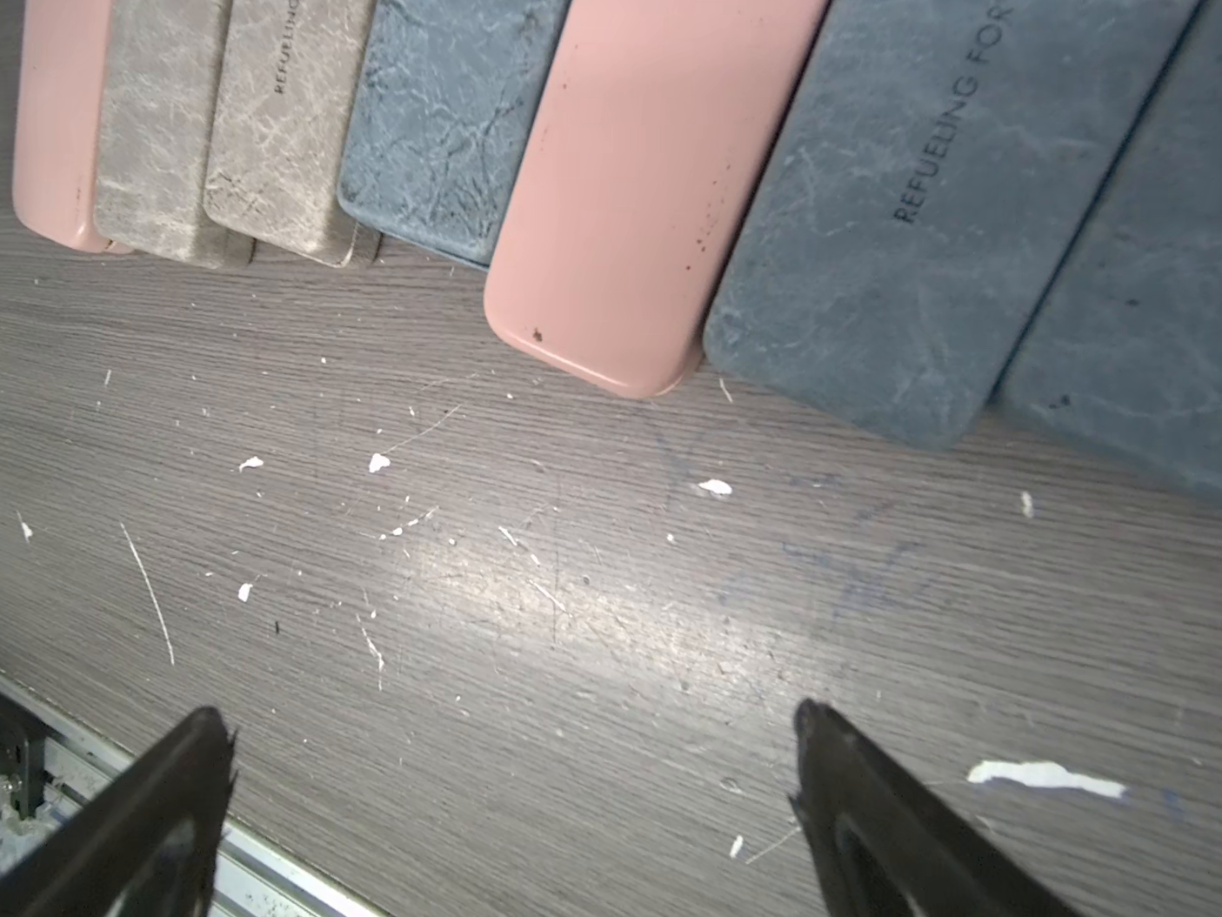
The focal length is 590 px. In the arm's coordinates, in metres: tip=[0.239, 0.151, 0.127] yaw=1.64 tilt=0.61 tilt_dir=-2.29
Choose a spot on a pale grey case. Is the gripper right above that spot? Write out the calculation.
Pale grey case: pixel (283, 74)
Going straight down, the gripper lands at: (684, 544)
Gap right in the image: about -0.143 m
Gap up in the image: about 0.156 m
Image right, in the arm's axes = (cos(yaw), sin(yaw)) = (cos(1.64), sin(1.64)) = (-0.069, 0.998)
Image up, in the arm's axes = (-sin(yaw), cos(yaw)) = (-0.998, -0.069)
Move = gap right * image right + gap up * image up = -0.143 * (-0.069, 0.998) + 0.156 * (-0.998, -0.069) = (-0.146, -0.153) m
New position = tip + move = (0.239, 0.151) + (-0.146, -0.153) = (0.093, -0.002) m
Length of the move = sqrt((-0.146)^2 + (-0.153)^2) = 0.211 m
Lined up (within 0.02 m)? 0.211 >= 0.02, so no
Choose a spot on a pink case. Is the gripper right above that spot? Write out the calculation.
Pink case: pixel (659, 148)
Going straight down, the gripper lands at: (684, 544)
Gap right in the image: about -0.002 m
Gap up in the image: about 0.113 m
Image right, in the arm's axes = (cos(yaw), sin(yaw)) = (cos(1.64), sin(1.64)) = (-0.069, 0.998)
Image up, in the arm's axes = (-sin(yaw), cos(yaw)) = (-0.998, -0.069)
Move = gap right * image right + gap up * image up = -0.002 * (-0.069, 0.998) + 0.113 * (-0.998, -0.069) = (-0.113, -0.010) m
New position = tip + move = (0.239, 0.151) + (-0.113, -0.010) = (0.126, 0.141) m
Length of the move = sqrt((-0.113)^2 + (-0.010)^2) = 0.113 m
Lined up (within 0.02 m)? 0.113 >= 0.02, so no
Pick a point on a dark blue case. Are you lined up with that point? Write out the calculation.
Dark blue case: pixel (931, 148)
Going straight down, the gripper lands at: (684, 544)
Gap right in the image: about 0.061 m
Gap up in the image: about 0.103 m
Image right, in the arm's axes = (cos(yaw), sin(yaw)) = (cos(1.64), sin(1.64)) = (-0.069, 0.998)
Image up, in the arm's axes = (-sin(yaw), cos(yaw)) = (-0.998, -0.069)
Move = gap right * image right + gap up * image up = 0.061 * (-0.069, 0.998) + 0.103 * (-0.998, -0.069) = (-0.107, 0.054) m
New position = tip + move = (0.239, 0.151) + (-0.107, 0.054) = (0.132, 0.205) m
Length of the move = sqrt((-0.107)^2 + 0.054^2) = 0.120 m
Lined up (within 0.02 m)? 0.120 >= 0.02, so no
